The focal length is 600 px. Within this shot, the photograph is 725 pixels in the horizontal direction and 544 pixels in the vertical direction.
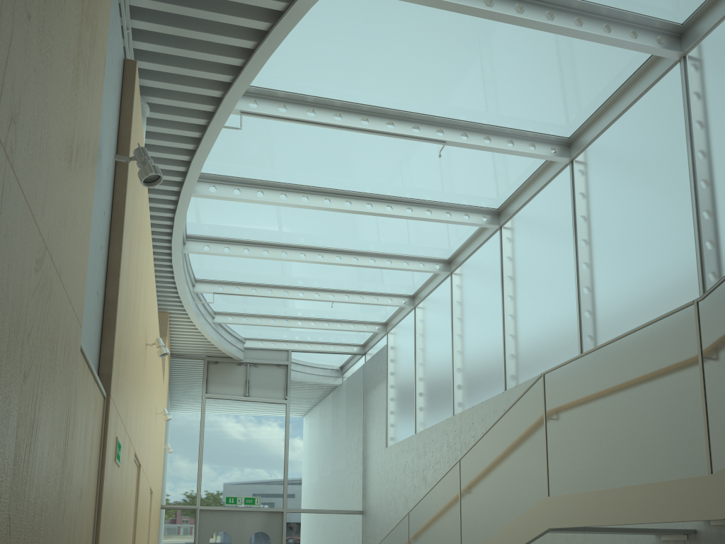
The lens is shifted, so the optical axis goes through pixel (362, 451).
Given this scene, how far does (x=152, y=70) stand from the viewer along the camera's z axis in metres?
5.30

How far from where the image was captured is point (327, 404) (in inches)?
587

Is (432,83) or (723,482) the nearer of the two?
(723,482)

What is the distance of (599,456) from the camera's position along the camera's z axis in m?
4.17

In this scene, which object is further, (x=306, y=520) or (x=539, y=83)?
(x=306, y=520)

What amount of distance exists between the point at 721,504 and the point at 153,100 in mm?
5717

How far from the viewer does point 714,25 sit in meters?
5.37

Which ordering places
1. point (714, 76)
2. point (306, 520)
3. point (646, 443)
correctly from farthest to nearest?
point (306, 520)
point (714, 76)
point (646, 443)

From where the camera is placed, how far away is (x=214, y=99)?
18.6 feet

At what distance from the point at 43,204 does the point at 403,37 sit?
207 inches

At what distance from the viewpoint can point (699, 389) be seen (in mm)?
3382

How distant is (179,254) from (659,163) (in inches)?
244

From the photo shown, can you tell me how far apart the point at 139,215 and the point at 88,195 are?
7.32ft

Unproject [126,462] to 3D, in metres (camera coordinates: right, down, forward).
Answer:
(-1.74, 0.08, 4.42)

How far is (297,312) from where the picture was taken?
12817 millimetres

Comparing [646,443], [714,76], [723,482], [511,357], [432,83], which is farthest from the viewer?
[511,357]

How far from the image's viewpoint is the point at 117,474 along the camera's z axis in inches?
151

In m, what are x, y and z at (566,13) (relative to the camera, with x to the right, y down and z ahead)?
(1.81, -3.90, 5.35)

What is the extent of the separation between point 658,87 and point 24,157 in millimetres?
6628

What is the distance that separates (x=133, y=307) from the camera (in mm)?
4275

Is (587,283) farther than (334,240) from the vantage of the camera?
No

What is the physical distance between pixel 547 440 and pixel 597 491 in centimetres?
74

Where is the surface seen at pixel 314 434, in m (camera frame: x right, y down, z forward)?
(-1.19, -0.43, 14.70)
